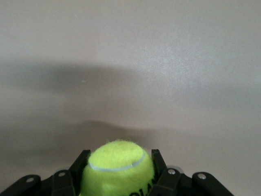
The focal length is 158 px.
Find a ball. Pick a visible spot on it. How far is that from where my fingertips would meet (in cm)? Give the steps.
Where the fingertips would meet: pixel (120, 156), depth ≈ 16.4 cm
Ball: pixel (118, 167), depth ≈ 11.6 cm
Ahead = object depth - fingertip depth = 11.6 - 16.4 = -4.8 cm
Right of the fingertips ≈ 0.1 cm
Down from the fingertips ≈ -0.9 cm
Straight-line distance = √(ahead² + right² + down²) = √((-4.8)² + 0.1² + (-0.9)²) = 4.9 cm
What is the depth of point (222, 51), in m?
0.192
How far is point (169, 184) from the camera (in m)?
0.095
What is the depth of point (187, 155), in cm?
21.4
